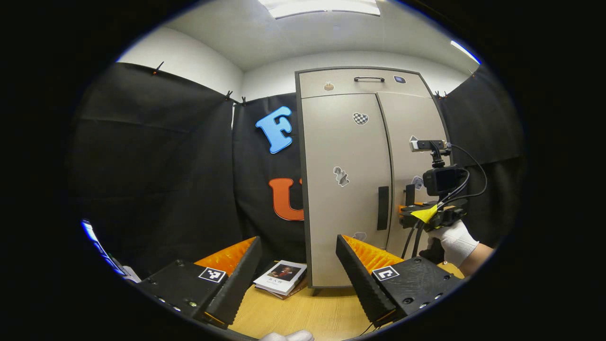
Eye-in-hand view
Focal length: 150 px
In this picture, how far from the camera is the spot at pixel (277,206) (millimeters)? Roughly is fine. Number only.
1251

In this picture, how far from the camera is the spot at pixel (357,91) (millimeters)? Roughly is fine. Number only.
476

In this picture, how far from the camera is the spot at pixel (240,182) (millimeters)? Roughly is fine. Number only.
1292

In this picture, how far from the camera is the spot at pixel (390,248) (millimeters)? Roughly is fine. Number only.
427

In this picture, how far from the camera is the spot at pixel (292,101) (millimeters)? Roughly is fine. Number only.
1253

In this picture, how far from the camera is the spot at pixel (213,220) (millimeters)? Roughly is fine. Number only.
948

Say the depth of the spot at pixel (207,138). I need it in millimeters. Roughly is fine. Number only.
944

